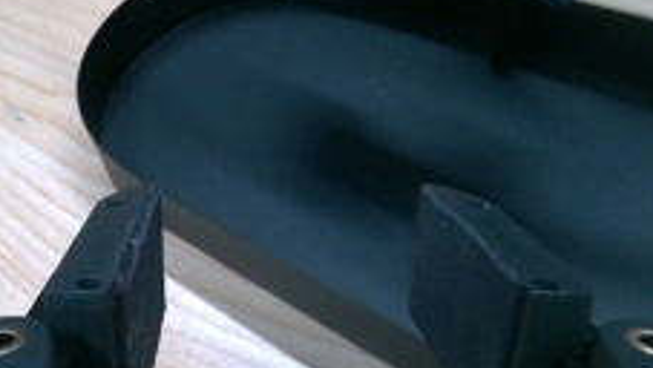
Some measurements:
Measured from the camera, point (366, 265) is 8 in away.
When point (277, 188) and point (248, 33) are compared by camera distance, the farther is point (248, 33).
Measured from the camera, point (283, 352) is 8 in away.
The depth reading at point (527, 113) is 10 in.
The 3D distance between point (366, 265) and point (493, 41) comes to 5 in.
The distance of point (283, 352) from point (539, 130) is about 5 in.
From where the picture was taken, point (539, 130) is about 10 in away.
